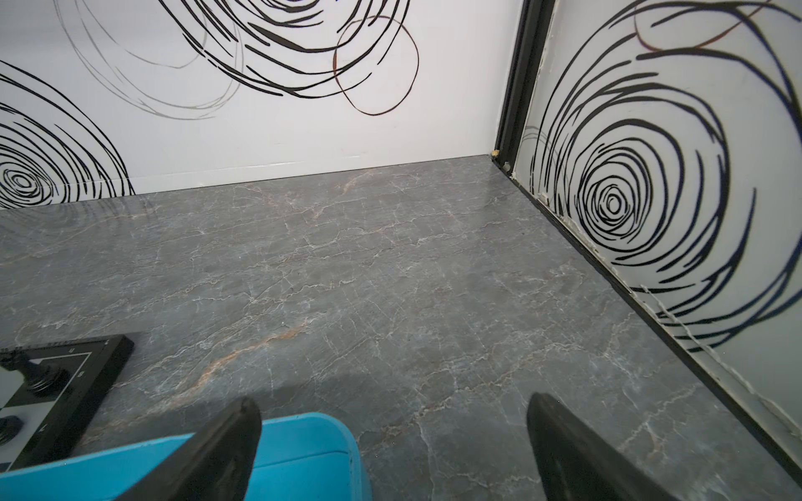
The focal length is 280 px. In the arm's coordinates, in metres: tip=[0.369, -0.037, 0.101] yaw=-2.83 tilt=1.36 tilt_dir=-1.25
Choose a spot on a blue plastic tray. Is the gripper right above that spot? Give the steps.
Blue plastic tray: pixel (307, 465)
Spot straight below the gripper: (398, 491)
Gap right in the image ≈ -0.052 m
Gap up in the image ≈ 0.011 m
Image right, in the arm's axes = (cos(yaw), sin(yaw)) = (cos(-2.83), sin(-2.83)) = (-0.952, -0.307)
Image up, in the arm's axes = (-sin(yaw), cos(yaw)) = (0.307, -0.952)
Move = gap right × image right + gap up × image up = -0.052 × (-0.952, -0.307) + 0.011 × (0.307, -0.952) = (0.053, 0.005) m
Target = tip + move = (0.369, -0.037) + (0.053, 0.005) = (0.422, -0.032) m
Distance to move = √(0.053² + 0.005²) = 0.053 m
Lined up (within 0.02 m)? 0.053 ≥ 0.02, so no
